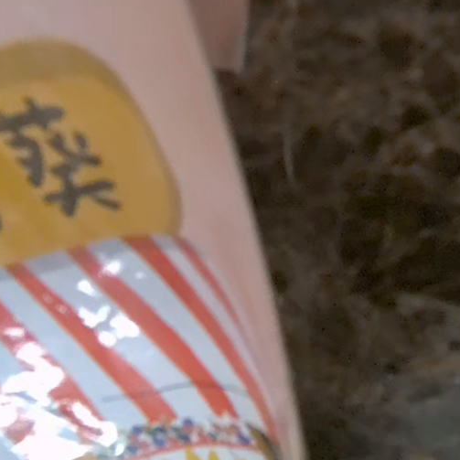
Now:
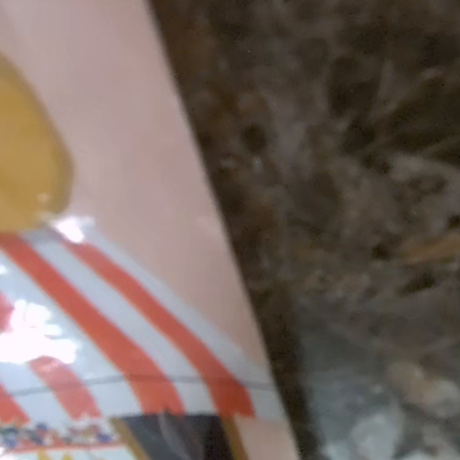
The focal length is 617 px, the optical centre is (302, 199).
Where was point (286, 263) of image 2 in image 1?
[310, 376]
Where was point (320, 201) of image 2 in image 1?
[337, 329]
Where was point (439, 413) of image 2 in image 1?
out of view
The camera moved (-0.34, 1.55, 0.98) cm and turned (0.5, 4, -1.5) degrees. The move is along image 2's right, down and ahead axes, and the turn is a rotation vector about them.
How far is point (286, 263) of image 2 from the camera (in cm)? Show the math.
Same point in image 1: (310, 376)
Lens distortion: small, but non-square pixels can throw off triangulation
Estimated depth ≈ 7.1 cm
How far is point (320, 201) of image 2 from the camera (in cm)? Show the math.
Same point in image 1: (337, 329)
Lens distortion: small, but non-square pixels can throw off triangulation
Estimated depth ≈ 6.7 cm
